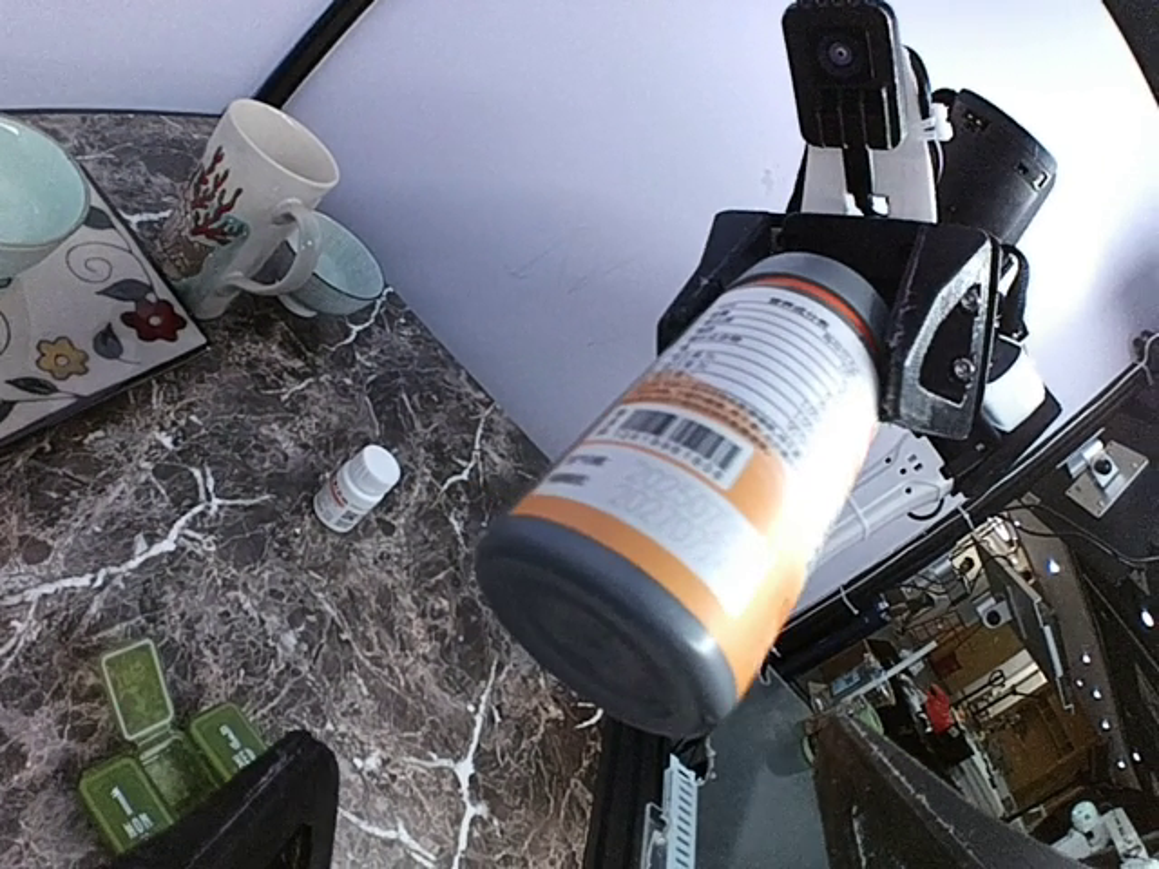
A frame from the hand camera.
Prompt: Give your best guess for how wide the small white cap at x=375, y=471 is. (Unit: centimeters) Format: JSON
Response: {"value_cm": 2.9}

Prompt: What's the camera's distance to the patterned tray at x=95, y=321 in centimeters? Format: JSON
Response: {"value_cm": 29.8}

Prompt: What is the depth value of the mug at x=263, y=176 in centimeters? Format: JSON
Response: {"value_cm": 32.0}

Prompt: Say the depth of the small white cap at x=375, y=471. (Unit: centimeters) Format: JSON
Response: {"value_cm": 36.5}

